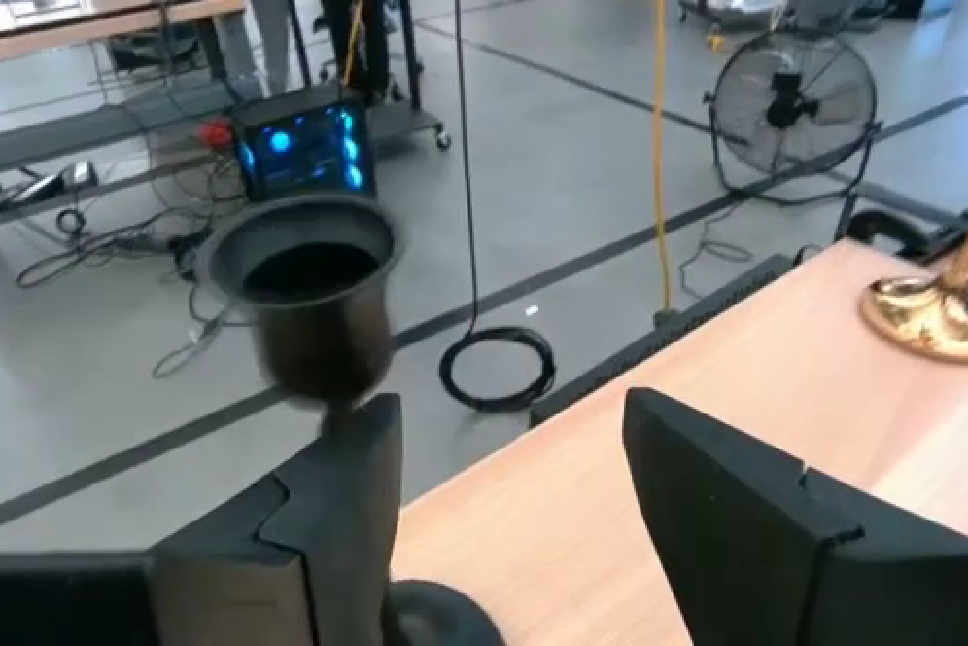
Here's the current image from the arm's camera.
**Is the gold holder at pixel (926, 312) less than 150mm from where the fingers end? Reply YES or NO.**
NO

